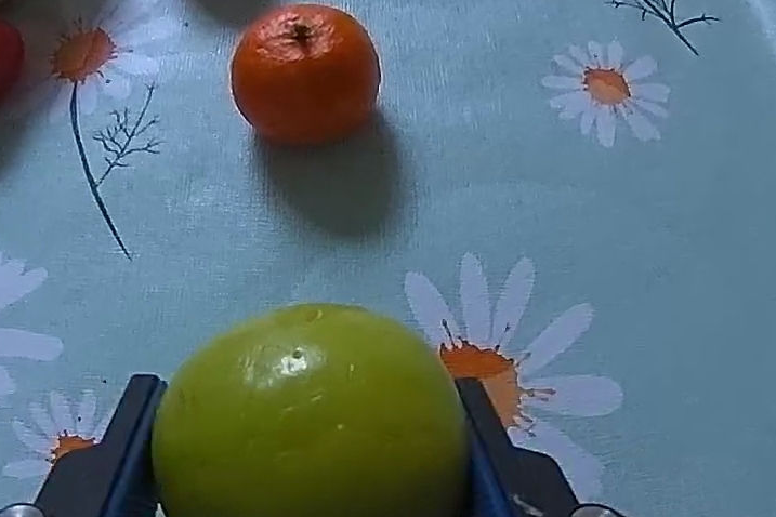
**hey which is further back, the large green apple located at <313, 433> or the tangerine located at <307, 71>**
I'd go with the tangerine.

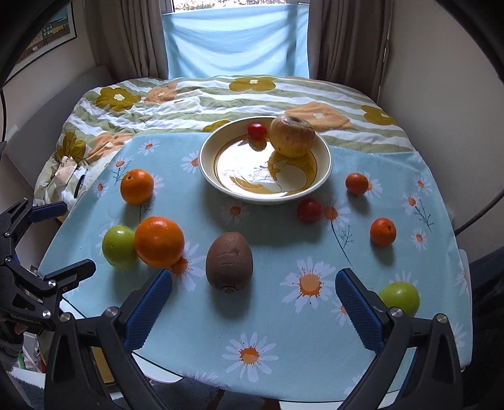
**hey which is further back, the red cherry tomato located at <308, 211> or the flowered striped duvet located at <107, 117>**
I'd go with the flowered striped duvet.

